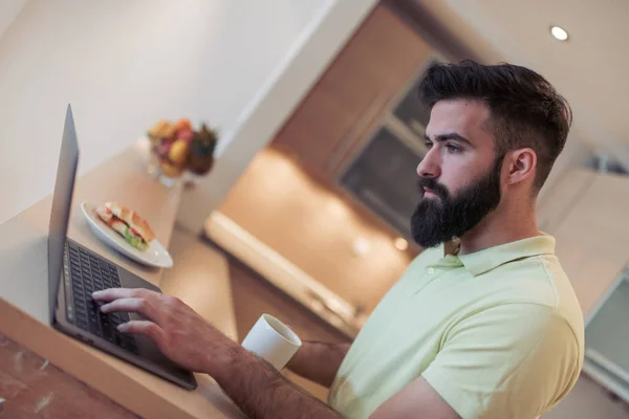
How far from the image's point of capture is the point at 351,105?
323 cm

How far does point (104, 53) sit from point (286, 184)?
3.70ft

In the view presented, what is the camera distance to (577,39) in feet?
7.60

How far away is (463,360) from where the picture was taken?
3.35 ft

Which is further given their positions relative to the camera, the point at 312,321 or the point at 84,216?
the point at 312,321

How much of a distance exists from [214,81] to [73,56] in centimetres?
61

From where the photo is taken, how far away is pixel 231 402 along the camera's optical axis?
1.08 m

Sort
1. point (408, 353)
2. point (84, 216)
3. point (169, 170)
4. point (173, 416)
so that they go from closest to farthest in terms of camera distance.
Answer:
point (173, 416) → point (408, 353) → point (84, 216) → point (169, 170)

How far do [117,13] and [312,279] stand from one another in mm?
1583

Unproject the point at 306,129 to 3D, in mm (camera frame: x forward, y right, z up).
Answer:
(3225, -39, 399)

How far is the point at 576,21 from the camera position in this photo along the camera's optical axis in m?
2.19

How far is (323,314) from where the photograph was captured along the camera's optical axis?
10.0ft

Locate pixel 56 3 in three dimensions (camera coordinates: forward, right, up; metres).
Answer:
(2.58, -1.03, 0.82)

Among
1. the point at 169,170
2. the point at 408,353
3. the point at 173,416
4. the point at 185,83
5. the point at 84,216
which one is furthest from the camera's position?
the point at 185,83

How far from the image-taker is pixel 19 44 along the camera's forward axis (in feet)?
8.20

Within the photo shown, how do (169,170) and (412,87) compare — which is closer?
(169,170)

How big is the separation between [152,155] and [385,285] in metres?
1.54

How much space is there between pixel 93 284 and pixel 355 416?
0.54 metres

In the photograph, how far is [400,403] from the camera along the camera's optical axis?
1.03m

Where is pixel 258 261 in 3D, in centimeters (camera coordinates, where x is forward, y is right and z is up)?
(307, -27, -25)

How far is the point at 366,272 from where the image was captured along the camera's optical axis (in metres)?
3.49

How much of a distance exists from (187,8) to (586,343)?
229 cm

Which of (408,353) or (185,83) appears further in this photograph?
(185,83)
